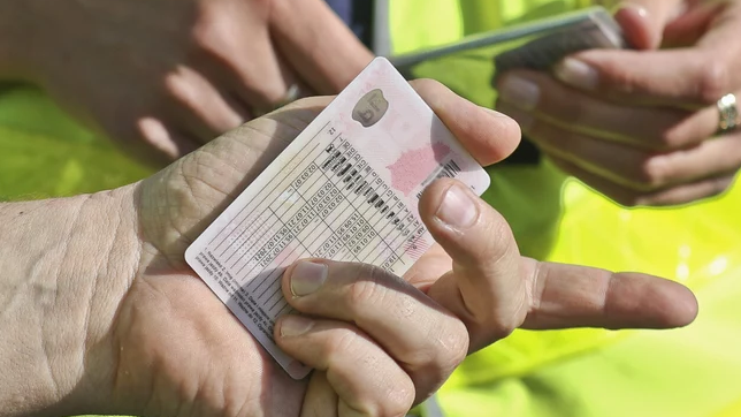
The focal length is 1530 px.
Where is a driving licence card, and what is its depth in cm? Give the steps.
Position in the image: (333, 199)
Endpoints: (220, 298), (432, 114)
Apparent span = √((432 − 220)² + (298 − 114)²) = 281 px
Actual span ≈ 8.5 cm
Depth = focal length × actual span / apparent span = 1530 × 8.5 / 281 = 46.3 cm
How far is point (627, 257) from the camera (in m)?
0.562
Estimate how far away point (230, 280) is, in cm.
46.3
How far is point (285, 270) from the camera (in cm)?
46.7
